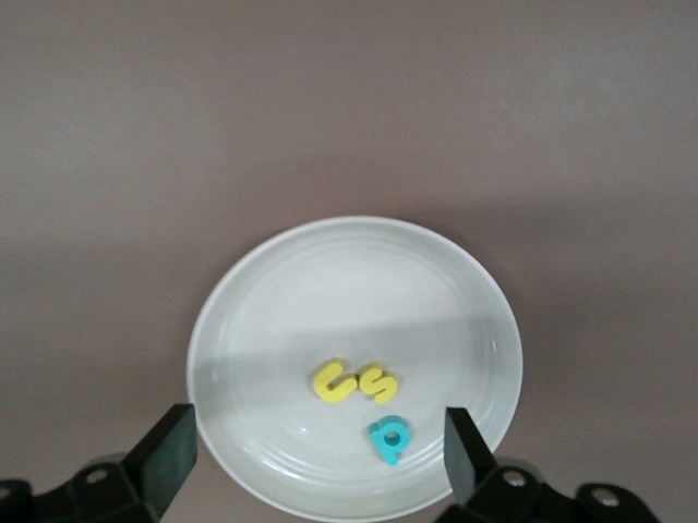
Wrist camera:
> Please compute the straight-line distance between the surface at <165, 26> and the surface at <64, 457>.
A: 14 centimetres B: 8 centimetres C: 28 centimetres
C
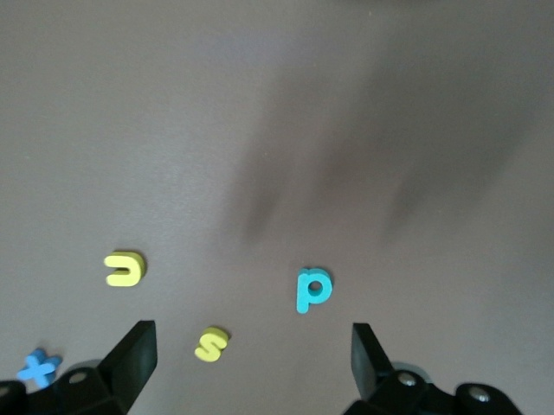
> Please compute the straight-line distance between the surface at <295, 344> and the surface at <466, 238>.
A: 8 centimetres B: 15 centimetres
B
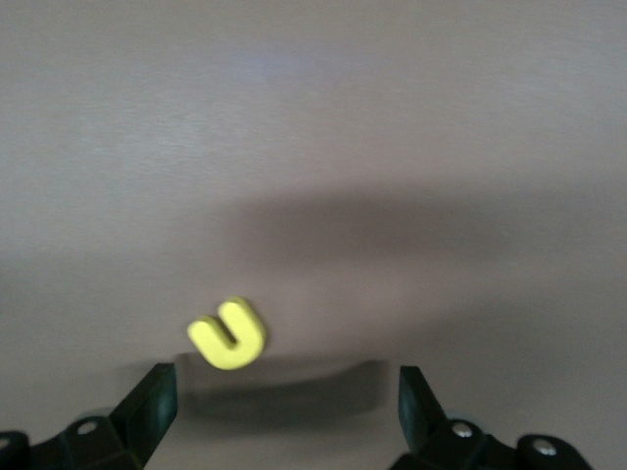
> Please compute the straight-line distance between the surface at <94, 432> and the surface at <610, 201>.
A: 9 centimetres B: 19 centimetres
B
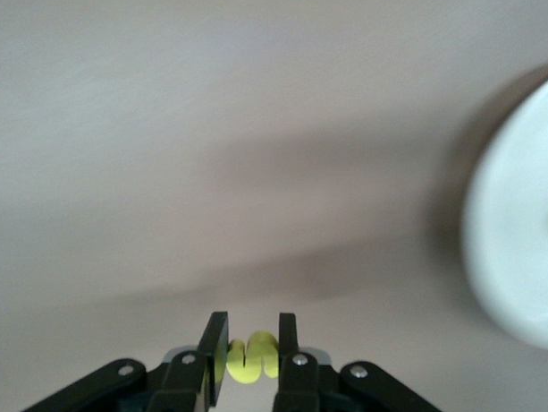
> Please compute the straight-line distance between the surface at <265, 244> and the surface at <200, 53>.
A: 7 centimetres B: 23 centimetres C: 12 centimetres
C
